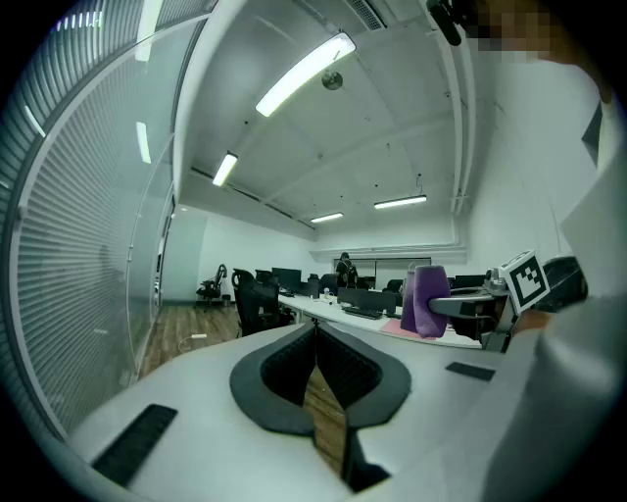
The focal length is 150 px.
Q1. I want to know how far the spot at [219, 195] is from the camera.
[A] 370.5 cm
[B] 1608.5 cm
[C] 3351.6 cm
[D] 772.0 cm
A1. A

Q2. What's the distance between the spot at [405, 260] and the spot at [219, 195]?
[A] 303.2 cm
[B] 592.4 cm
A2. B

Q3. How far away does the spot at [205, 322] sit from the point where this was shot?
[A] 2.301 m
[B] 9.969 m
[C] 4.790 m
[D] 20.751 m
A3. A

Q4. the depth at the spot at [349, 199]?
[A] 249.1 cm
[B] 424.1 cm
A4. B

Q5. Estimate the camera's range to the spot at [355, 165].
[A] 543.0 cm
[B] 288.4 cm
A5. B

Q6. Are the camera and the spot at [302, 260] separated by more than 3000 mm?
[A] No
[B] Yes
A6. B

